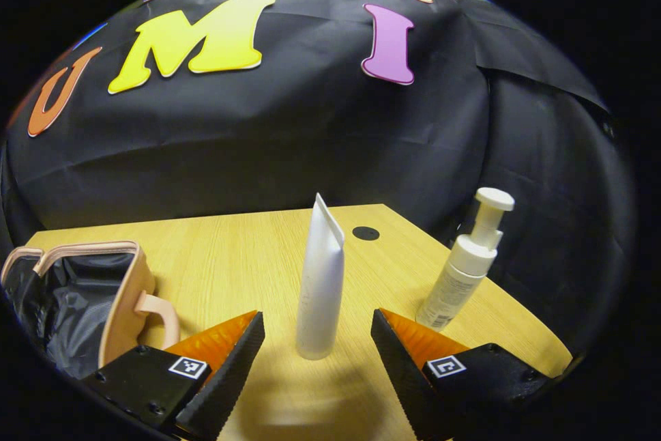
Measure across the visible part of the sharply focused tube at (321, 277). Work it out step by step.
Physical size ≈ 2.6 cm
Endpoints: (301, 275), (343, 280)
Apparent size = √((343 - 301)² + (280 - 275)²) = 42 px
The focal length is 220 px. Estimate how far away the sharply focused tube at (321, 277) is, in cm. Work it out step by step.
Depth = focal length · physical size / apparent size = 220 · 2.6 / 42 = 13.6 cm
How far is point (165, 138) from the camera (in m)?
0.29
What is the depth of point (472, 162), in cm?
55.8
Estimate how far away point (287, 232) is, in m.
0.38
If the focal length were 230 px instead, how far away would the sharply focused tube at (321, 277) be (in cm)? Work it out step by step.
Depth = focal length · physical size / apparent size = 230 · 2.6 / 42 = 14.2 cm
